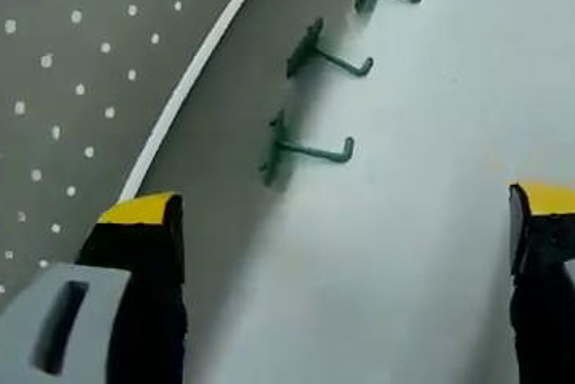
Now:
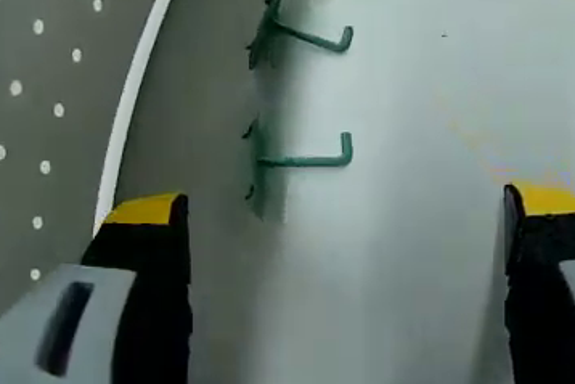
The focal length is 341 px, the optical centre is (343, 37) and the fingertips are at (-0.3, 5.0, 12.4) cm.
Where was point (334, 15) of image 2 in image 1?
[361, 49]
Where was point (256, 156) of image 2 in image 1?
[276, 140]
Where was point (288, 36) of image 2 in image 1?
[321, 58]
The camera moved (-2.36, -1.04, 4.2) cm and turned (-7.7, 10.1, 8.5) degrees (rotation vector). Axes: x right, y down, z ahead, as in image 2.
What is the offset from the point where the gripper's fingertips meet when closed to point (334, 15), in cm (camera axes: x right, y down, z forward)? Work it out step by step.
Same point in image 1: (361, 49)
Lens distortion: small
Without the rotation = (361, 49) rotated by (7.7, -10.1, -8.5) degrees = (299, 5)
Parallax in x = 299 - 334 = -35 px
Pixels from centre = 299 - 343 = -44 px
Depth = (focal length * move right - pixels from centre * move ahead) / parallax = (341 * (-2.36) - (-44) * 4.2) / (-35) = (-804.76 - (-184.8)) / (-35) = -619.96 / (-35) = 17.7 cm
Right of the camera = (x - centre x) * depth / focal length = (334 - 343) * 17.7 / 341 = -0.5 cm
Down from the camera = (y - centre y) * depth / focal length = (15 - 37) * 17.7 / 341 = -1.1 cm
From the fingertips = (right, down, depth) - fingertips = (-0.5, -1.1, 17.7) - (-0.3, 5.0, 12.4) = (-0.2, -6.1, 5.3) cm
Between the fingers? no
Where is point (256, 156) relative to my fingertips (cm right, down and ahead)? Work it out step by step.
Same point in image 1: (276, 140)
Lens distortion: small
Without the rotation = (276, 140) rotated by (7.7, -10.1, -8.5) degrees = (227, 109)
Parallax in y = 109 - 156 = -47 px
Pixels from centre = 109 - 37 = 72 px
Depth = (focal length * move down - pixels from centre * move ahead) / parallax = (341 * (-1.04) - 72 * 4.2) / (-47) = (-354.64 - 302.4) / (-47) = -657.04 / (-47) = 14.0 cm
Right of the camera: about -3.8 cm
Down from the camera: about 5.2 cm
From the fingertips = (right, down, depth) - fingertips = (-3.8, 5.2, 14.0) - (-0.3, 5.0, 12.4) = (-3.5, 0.2, 1.6) cm
Between the fingers? no
